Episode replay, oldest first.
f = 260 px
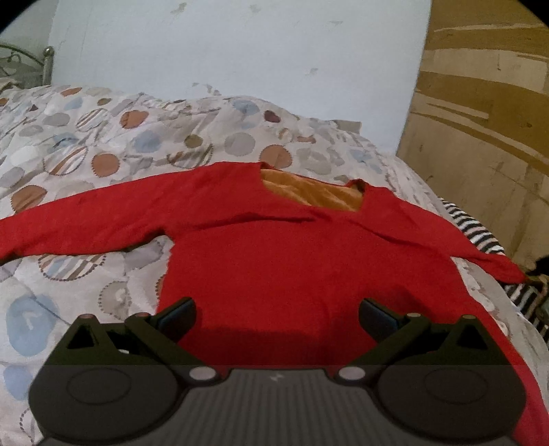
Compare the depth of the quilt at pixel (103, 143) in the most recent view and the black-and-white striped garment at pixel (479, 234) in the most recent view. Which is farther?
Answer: the black-and-white striped garment
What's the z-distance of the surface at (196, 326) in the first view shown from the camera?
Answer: 0.159 m
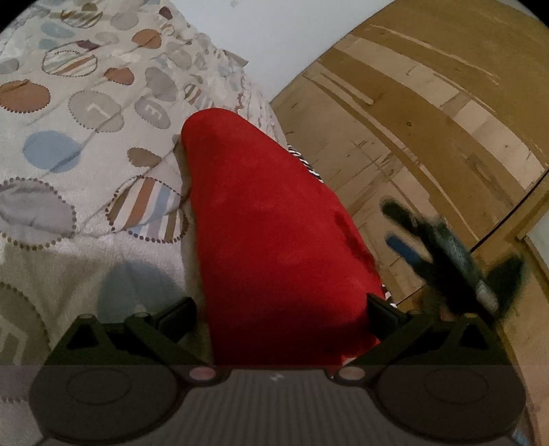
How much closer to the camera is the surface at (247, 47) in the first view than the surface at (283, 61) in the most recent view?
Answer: 0.204 m
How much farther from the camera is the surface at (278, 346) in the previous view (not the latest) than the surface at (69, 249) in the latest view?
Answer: 0.050 m
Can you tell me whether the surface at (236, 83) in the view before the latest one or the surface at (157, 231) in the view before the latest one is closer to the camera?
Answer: the surface at (157, 231) in the view before the latest one
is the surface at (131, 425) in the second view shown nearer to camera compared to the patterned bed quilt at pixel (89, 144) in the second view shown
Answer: yes
